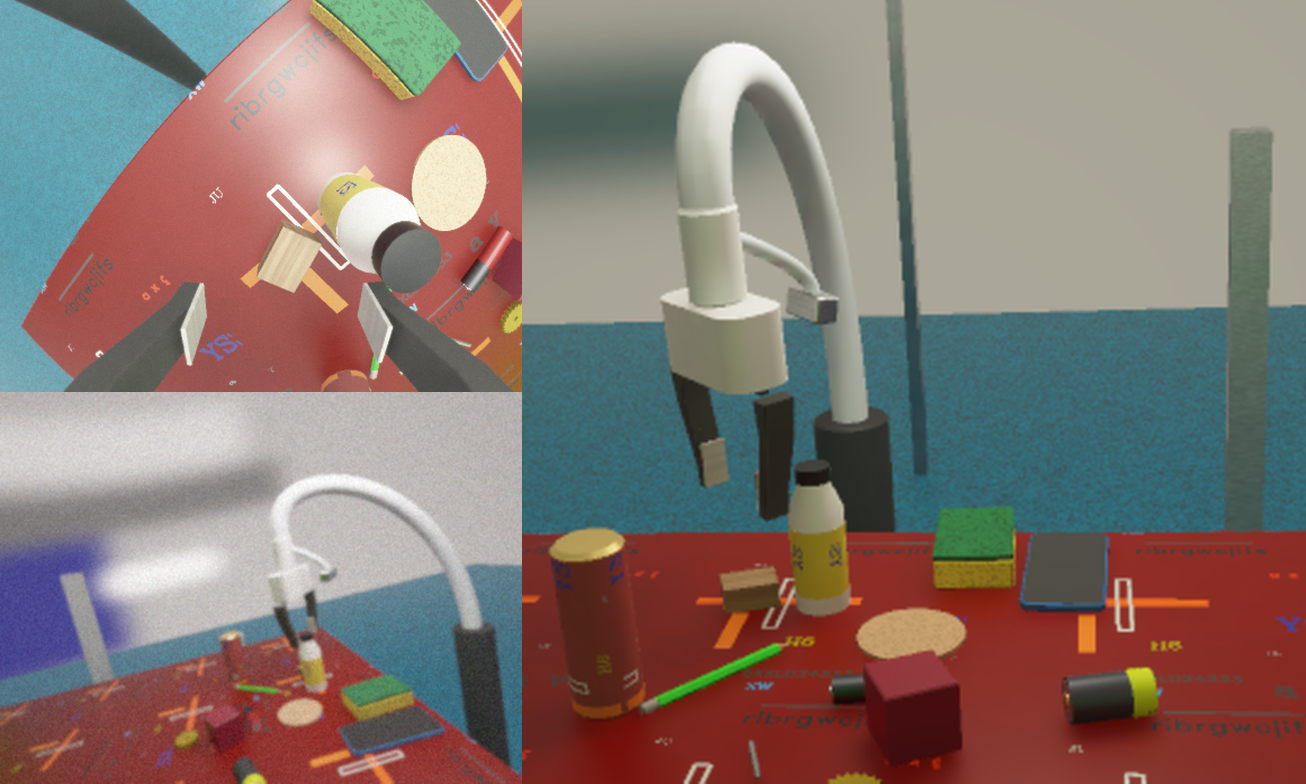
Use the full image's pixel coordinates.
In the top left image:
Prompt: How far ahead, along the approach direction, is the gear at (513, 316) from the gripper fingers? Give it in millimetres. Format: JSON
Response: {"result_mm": 74}

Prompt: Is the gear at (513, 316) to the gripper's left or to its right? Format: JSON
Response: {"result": "right"}

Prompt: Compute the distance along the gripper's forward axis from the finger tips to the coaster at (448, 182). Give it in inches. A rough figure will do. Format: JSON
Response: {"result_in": 3}

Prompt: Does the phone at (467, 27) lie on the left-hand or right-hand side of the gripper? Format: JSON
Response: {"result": "right"}

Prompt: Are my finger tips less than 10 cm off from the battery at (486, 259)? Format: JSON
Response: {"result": false}

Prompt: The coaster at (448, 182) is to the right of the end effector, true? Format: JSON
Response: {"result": true}

